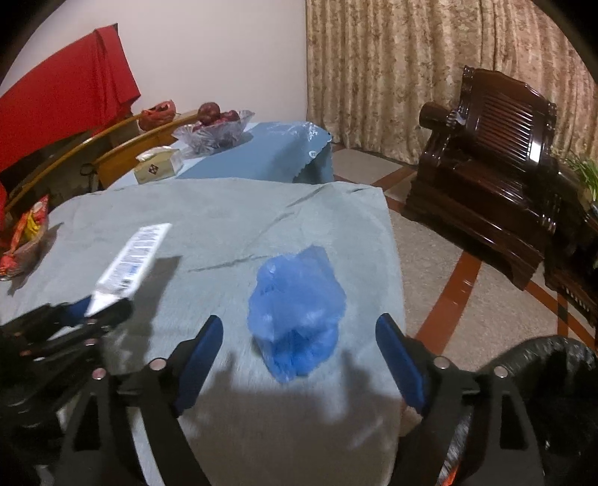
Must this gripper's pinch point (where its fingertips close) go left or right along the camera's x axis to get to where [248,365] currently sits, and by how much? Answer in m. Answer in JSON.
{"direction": "left", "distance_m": 0.042}

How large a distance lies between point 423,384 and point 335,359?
0.104 meters

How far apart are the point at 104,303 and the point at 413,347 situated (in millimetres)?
210

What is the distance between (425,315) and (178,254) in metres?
0.791

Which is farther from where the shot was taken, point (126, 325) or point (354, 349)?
point (126, 325)

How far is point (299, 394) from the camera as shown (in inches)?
5.73

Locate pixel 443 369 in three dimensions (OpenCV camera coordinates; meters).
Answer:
(0.053, 0.042, 0.065)

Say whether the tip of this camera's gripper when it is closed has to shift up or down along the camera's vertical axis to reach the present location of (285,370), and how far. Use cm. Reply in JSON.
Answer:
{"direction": "down", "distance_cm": 4.6}

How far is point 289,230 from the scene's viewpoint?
28.2cm

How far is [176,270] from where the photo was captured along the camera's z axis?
24.9cm

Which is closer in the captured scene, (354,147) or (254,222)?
(254,222)

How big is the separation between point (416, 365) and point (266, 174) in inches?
18.98

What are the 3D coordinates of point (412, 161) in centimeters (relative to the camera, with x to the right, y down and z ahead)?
(98.1, -81.0, 170.3)

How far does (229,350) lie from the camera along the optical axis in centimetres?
17.6

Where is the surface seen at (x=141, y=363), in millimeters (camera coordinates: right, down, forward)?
(-150, 103, 161)

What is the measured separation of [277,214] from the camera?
0.310 m

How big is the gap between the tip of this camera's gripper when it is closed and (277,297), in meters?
0.019

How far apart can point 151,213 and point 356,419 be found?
17.02 inches

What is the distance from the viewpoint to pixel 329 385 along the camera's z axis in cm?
14.6

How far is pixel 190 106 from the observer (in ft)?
4.332

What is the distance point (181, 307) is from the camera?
0.690 ft

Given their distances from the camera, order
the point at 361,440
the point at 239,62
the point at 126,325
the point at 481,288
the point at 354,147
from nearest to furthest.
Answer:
the point at 361,440 → the point at 126,325 → the point at 481,288 → the point at 239,62 → the point at 354,147

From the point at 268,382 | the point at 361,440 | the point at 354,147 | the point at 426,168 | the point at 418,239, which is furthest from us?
the point at 354,147

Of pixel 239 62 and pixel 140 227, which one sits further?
pixel 239 62

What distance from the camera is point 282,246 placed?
0.263 m

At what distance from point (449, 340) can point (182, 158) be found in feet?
3.455

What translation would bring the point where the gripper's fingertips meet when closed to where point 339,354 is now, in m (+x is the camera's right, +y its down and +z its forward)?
(0.029, 0.040, 0.033)
